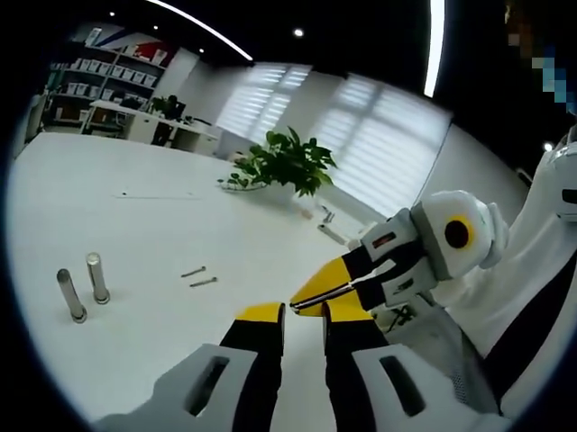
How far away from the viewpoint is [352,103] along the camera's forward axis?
2.35 meters

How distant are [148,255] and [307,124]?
285.9cm

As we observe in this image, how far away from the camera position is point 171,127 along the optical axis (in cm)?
270.0

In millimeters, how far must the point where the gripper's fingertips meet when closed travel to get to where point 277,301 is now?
225

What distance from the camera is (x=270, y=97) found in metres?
2.94

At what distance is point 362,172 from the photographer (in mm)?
2333

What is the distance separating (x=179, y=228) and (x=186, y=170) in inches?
17.45

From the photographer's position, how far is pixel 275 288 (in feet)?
1.14

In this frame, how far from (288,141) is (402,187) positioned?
190.2 cm

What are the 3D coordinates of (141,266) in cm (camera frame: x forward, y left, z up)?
(20.5, 23.7, -7.0)

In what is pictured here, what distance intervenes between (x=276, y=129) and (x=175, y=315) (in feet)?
10.28

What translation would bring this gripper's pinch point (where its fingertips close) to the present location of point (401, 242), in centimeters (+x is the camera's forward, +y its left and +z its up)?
(3.2, -8.3, 3.9)

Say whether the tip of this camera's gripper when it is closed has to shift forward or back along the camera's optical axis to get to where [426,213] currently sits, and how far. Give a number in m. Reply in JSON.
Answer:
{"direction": "forward", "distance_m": 0.019}

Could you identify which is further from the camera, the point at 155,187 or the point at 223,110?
the point at 223,110

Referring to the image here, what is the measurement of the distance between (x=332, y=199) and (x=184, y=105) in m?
3.21

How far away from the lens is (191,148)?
2581mm

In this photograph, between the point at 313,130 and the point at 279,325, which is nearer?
the point at 279,325

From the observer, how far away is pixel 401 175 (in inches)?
84.49

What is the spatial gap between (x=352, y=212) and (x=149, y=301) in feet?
7.77

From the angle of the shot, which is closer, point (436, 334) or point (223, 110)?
point (436, 334)

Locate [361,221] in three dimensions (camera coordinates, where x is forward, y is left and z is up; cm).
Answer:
(232.2, -77.1, -2.5)

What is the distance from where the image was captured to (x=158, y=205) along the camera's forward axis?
0.36 meters

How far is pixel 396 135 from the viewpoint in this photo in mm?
2145

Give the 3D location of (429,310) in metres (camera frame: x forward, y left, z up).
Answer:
(0.260, -0.235, -0.166)

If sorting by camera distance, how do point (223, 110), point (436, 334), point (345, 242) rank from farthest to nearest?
point (223, 110) → point (345, 242) → point (436, 334)

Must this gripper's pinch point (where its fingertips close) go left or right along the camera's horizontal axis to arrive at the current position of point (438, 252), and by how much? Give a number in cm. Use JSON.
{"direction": "right", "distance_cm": 11.4}

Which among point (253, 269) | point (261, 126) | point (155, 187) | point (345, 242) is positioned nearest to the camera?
point (253, 269)
